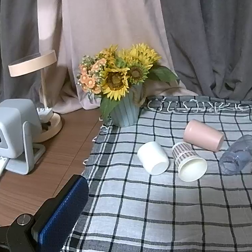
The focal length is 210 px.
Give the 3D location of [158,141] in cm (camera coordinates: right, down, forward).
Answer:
(10.3, 5.0, 64.0)

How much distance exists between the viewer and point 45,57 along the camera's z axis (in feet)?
1.979

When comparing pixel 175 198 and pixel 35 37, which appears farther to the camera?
pixel 35 37

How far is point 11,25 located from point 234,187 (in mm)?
1011

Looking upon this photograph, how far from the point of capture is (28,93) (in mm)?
959

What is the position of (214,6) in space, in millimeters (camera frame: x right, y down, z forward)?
(272, -399, 550)

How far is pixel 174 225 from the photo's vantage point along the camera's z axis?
0.384 meters

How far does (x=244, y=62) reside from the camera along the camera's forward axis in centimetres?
60.4

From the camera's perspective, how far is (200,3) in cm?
57.9

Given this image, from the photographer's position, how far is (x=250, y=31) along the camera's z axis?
534 millimetres

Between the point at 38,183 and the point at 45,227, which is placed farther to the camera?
the point at 38,183

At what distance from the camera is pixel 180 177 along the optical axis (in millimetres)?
477

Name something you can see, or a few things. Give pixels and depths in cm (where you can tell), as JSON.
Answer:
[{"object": "clear bluish cup", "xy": [239, 154]}, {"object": "patterned paper cup", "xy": [189, 162], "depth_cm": 46.7}, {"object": "pink cup", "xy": [203, 135], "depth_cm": 55.4}, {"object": "checked cloth", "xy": [175, 224], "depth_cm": 38.3}, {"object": "projector", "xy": [7, 130], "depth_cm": 48.1}, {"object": "white cup", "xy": [153, 157], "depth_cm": 49.4}]

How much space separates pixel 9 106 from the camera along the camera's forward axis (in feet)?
1.812

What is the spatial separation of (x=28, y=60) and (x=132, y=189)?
486 mm

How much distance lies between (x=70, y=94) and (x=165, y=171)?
596 millimetres

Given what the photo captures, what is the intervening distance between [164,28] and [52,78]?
518mm

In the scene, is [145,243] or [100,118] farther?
[100,118]
